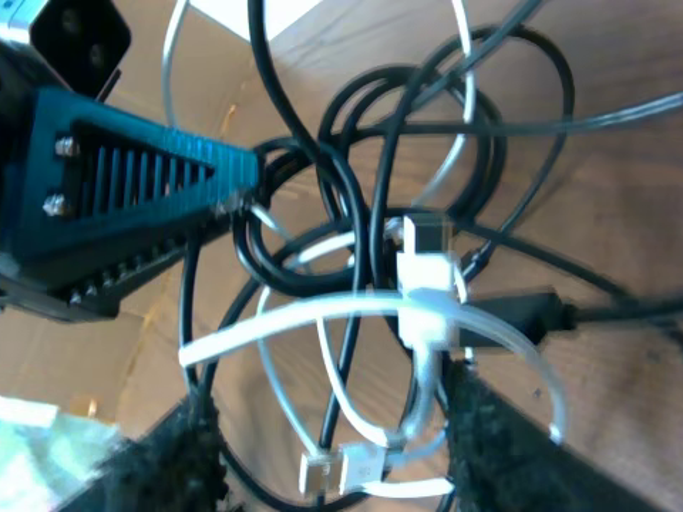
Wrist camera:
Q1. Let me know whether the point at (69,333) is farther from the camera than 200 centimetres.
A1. no

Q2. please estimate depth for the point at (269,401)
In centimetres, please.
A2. around 43.4 centimetres

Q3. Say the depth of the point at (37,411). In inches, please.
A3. around 32.1 inches

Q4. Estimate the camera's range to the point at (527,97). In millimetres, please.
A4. around 308 millimetres

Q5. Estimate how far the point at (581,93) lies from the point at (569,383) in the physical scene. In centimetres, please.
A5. around 16.7 centimetres

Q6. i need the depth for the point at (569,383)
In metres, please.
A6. around 0.224 metres

